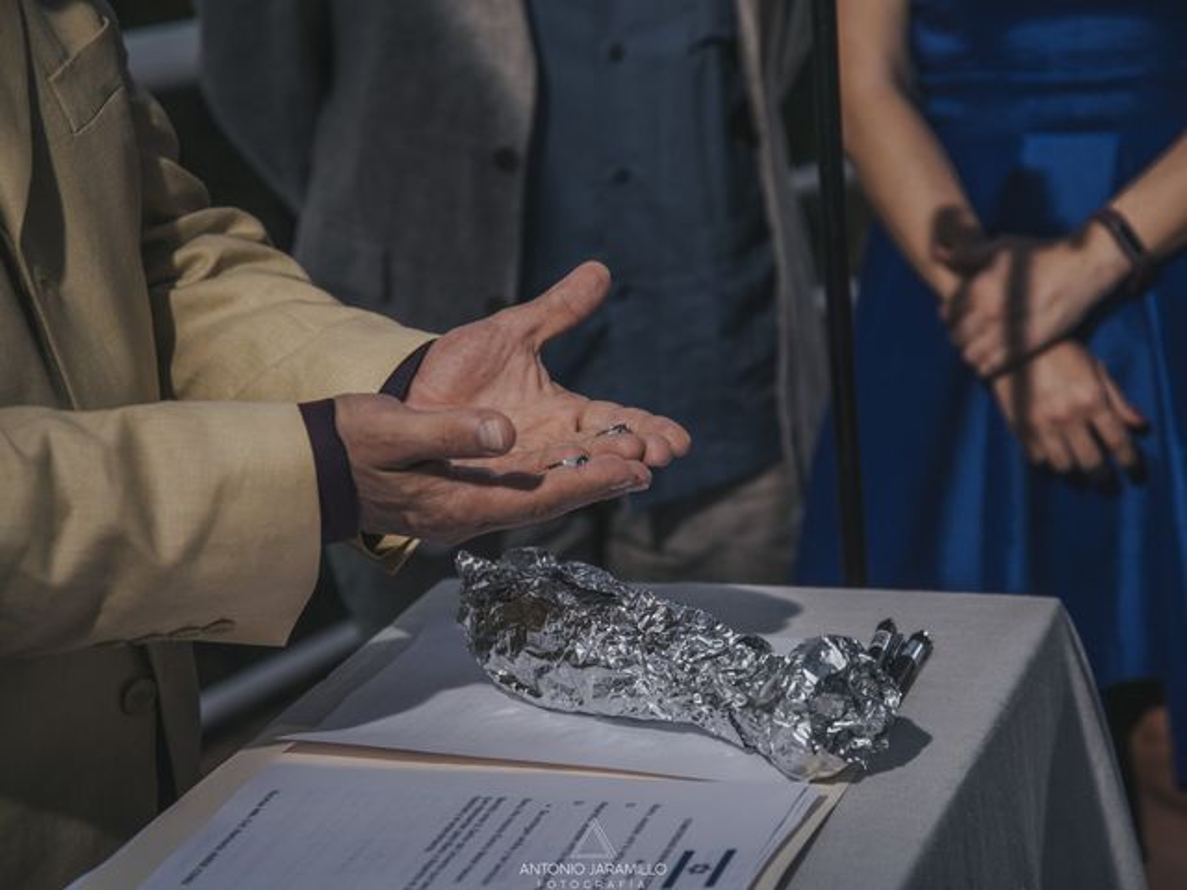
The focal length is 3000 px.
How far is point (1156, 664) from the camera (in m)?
2.11
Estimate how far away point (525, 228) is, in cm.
246.0
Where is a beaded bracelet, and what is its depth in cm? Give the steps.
Pixel: (1128, 245)
Edge pixels: (1106, 204), (1147, 282)
Span in the image = √((1147 - 1106)² + (282 - 204)²) = 88 px
Physical span ≈ 6.2 cm
Distance from the camera = focal length × physical span / span in the image = 3000 × 6.2 / 88 = 211.4 cm
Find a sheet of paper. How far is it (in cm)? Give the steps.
Pixel: (509, 724)
Edge pixels: (349, 694), (787, 779)
Span in the image = √((787 - 349)² + (779 - 694)²) = 446 px
Physical span ≈ 23.4 cm
Distance from the camera = focal length × physical span / span in the image = 3000 × 23.4 / 446 = 157.4 cm
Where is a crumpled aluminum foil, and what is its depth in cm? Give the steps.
Pixel: (668, 664)
Edge pixels: (464, 601), (887, 727)
Span in the image = √((887 - 464)² + (727 - 601)²) = 441 px
Physical span ≈ 22.8 cm
Distance from the camera = focal length × physical span / span in the image = 3000 × 22.8 / 441 = 155.1 cm
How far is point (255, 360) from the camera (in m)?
1.71
